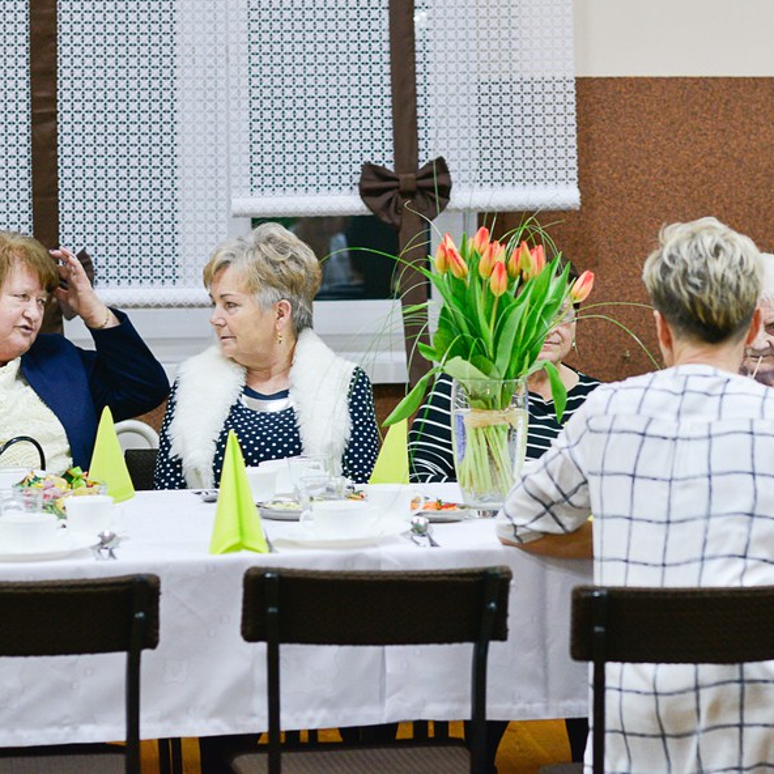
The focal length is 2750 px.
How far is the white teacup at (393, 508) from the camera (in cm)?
482.7
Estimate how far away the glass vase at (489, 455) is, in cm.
496.5
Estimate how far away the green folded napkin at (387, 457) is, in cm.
548.1
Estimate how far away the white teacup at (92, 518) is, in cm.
452.7
